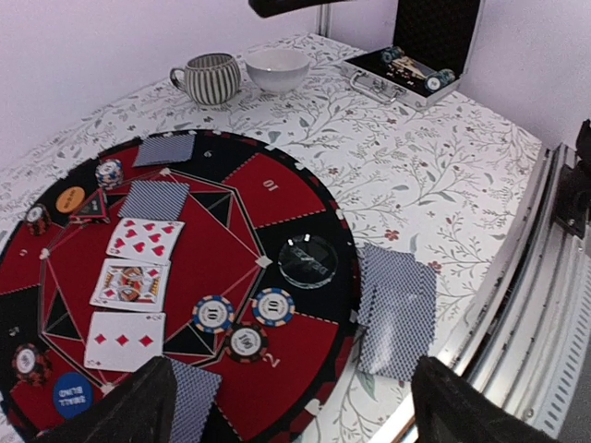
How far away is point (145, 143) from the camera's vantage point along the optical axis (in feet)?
1.46

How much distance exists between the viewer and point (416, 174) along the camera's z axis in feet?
1.38

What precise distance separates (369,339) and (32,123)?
0.66 metres

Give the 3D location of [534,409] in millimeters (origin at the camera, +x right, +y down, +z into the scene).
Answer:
(242, 192, 209)

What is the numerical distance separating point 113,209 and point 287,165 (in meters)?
0.24

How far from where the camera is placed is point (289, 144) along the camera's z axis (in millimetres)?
457

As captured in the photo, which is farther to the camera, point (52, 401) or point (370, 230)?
point (370, 230)

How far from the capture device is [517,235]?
14.00 inches

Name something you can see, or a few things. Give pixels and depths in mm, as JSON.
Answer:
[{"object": "loose deck", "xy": [397, 305], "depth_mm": 277}, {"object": "case", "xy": [406, 69], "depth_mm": 619}, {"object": "blue disc", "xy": [72, 395], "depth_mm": 214}]

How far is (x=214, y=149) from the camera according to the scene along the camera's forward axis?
44.3 centimetres

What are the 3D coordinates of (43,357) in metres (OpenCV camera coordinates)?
(-0.251, 0.142, 0.227)

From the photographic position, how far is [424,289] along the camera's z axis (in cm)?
28.8

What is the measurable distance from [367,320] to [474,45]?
645 mm

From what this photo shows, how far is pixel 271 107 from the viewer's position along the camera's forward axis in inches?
20.67

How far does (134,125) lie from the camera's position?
1.627ft

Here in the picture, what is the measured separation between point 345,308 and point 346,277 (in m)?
0.04

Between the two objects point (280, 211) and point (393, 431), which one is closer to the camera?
point (393, 431)

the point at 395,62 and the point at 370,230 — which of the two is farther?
the point at 395,62
